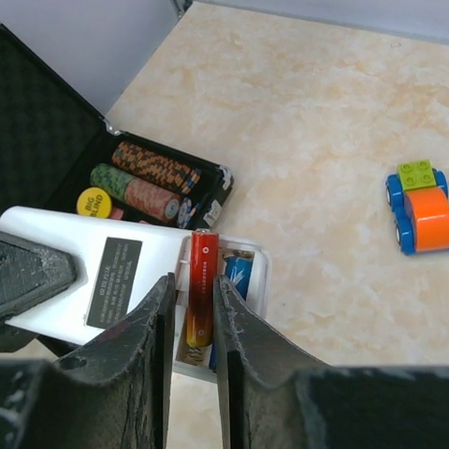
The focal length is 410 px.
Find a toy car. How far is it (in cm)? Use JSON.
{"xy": [424, 208], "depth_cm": 39.1}
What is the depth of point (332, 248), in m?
0.460
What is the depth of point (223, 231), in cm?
51.4
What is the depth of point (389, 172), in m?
0.476
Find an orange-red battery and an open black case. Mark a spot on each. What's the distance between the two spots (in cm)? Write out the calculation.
Orange-red battery: pixel (201, 271), depth ~ 14.4 cm
Open black case: pixel (14, 122), depth ~ 52.8 cm
Difference across the image ~ 29.3 cm
Depth difference = 52.8 - 14.4 = 38.4 cm
Total distance = sqrt(difference across the image**2 + depth difference**2) = sqrt(29.3**2 + 38.4**2) = 48.3 cm
